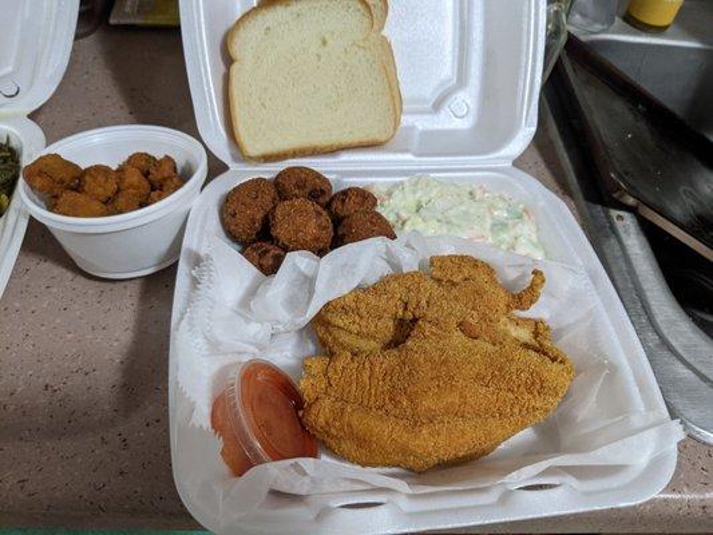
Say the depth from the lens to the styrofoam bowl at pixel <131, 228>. I'd say 16.8 in.
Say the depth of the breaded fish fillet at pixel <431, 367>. I'd say 15.3 in.
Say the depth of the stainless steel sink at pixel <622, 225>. I'd say 19.9 in.
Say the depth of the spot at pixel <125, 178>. I'd say 17.9 in.
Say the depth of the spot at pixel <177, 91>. I'd say 23.7 in.
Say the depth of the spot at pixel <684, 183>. I'd say 21.8 in.
